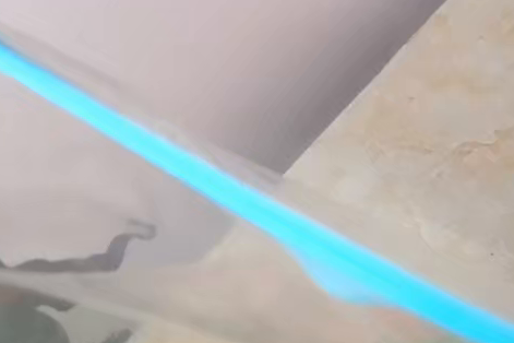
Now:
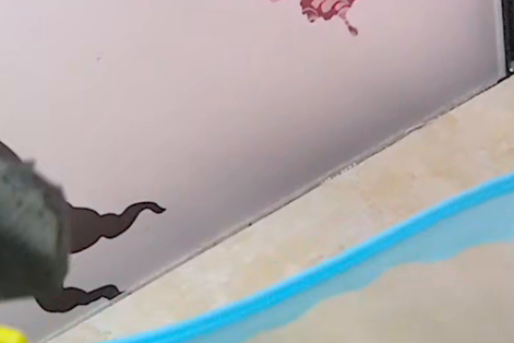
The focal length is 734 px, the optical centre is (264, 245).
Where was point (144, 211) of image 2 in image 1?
[131, 241]
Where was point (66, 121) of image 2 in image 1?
[9, 171]
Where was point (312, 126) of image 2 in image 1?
[289, 83]
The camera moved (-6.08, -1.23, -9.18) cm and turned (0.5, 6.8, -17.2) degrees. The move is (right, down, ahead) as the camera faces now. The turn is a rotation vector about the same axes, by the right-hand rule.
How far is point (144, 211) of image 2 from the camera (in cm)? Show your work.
Same point in image 1: (131, 241)
Lens distortion: small
Corrected for the turn = (131, 241) rotated by (-0.5, -6.8, 17.2) degrees = (46, 194)
Shift in x = 46 - 144 = -98 px
Pixels from centre = 46 - 264 = -218 px
Depth = (focal length · move right - pixels from centre · move ahead) / shift = (734 · (-6.08) - (-218) · (-9.18)) / (-98) = (-4462.72 - 2001.24) / (-98) = -6463.96 / (-98) = 66.0 cm
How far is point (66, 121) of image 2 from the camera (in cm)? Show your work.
Same point in image 1: (9, 171)
Lens distortion: small, but non-square pixels can throw off triangulation
Depth ≈ 60.0 cm
